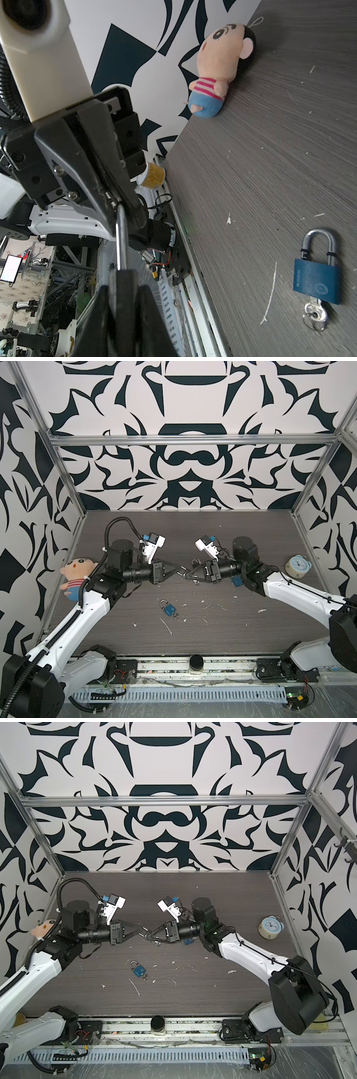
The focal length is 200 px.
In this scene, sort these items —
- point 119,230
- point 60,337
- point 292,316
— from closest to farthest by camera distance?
point 119,230, point 292,316, point 60,337

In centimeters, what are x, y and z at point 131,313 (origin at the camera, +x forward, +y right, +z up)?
(6.8, -1.7, -4.5)

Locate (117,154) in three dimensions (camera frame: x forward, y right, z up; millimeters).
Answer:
(103, -33, 12)

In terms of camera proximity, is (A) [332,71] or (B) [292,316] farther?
(A) [332,71]

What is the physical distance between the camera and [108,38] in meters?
0.498

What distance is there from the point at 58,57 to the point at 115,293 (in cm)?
12.3

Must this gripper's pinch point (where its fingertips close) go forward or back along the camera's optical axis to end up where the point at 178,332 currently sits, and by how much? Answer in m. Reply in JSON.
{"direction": "back", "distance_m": 0.024}

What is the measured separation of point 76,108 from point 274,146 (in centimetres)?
32.7

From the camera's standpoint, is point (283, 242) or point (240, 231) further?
point (240, 231)

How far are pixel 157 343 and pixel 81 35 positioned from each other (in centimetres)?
61.8

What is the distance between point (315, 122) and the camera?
1.098 feet

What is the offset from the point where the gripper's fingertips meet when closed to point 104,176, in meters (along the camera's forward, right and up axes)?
(0.009, -0.012, 0.052)

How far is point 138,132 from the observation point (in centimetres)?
16.5

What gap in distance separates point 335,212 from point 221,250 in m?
0.164

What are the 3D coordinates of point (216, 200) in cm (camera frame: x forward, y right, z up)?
(43.1, 6.8, -4.1)

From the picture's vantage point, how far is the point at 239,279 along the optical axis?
34.1 centimetres

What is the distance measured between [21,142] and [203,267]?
375 mm

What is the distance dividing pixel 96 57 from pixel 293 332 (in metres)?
0.635

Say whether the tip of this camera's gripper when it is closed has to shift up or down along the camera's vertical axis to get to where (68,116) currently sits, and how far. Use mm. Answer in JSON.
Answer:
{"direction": "up", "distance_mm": 89}

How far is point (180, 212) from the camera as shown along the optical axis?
51.3cm

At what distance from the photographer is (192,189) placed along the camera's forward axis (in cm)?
50.4

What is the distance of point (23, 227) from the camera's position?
34.0 centimetres

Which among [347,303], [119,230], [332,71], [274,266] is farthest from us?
[332,71]

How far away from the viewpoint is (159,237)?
454 millimetres

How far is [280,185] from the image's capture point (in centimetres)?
34.2

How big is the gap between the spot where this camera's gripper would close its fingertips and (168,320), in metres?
0.031

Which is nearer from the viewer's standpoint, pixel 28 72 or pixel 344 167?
pixel 28 72
